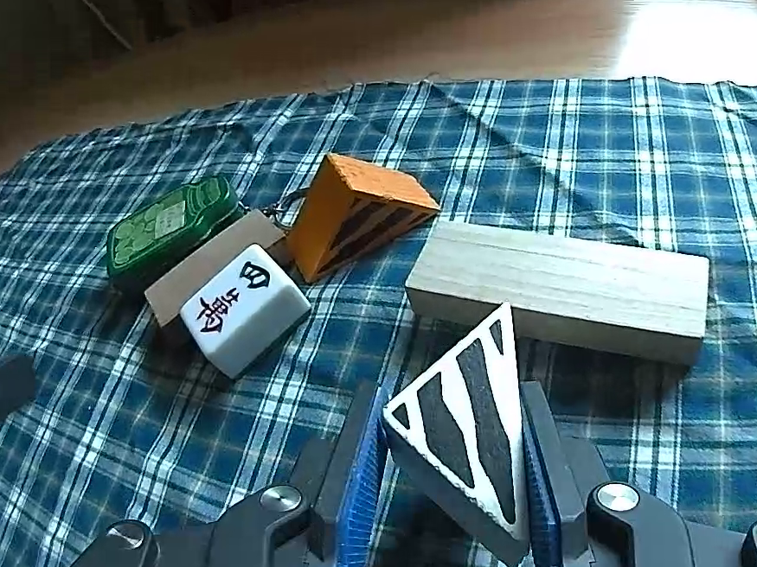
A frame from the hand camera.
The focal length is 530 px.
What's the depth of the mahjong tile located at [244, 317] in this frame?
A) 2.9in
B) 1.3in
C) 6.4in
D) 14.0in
C
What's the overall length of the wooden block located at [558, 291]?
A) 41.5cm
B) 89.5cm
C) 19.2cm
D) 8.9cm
D
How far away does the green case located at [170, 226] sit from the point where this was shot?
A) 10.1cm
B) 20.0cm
B
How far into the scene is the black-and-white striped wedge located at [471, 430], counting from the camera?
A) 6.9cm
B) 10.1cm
B
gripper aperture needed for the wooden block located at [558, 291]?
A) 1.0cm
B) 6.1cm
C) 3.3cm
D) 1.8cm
C
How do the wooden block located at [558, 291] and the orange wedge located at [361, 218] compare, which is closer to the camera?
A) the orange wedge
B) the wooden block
B
